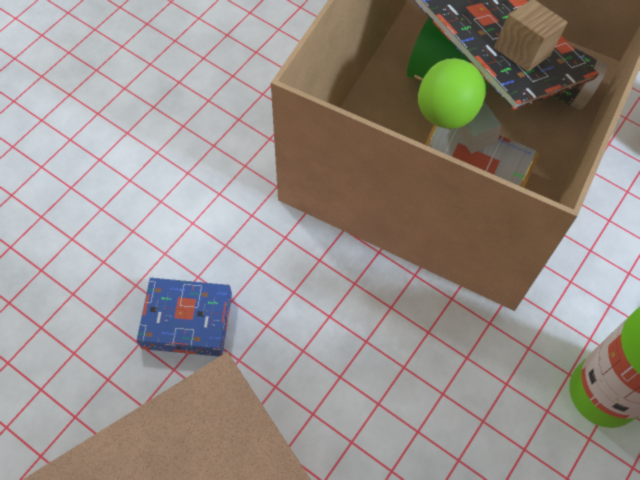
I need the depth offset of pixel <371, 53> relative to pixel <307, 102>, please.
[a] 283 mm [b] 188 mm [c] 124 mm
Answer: [a]
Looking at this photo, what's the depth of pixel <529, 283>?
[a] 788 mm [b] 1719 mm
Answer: [a]
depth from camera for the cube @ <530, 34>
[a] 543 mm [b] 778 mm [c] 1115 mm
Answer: [b]
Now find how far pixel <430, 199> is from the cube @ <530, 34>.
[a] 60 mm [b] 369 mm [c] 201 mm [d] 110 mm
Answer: [c]
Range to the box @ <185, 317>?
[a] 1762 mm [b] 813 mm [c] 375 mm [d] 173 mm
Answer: [b]
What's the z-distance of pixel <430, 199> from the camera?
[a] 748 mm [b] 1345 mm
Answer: [a]
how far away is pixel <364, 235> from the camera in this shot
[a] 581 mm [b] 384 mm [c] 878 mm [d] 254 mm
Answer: [c]
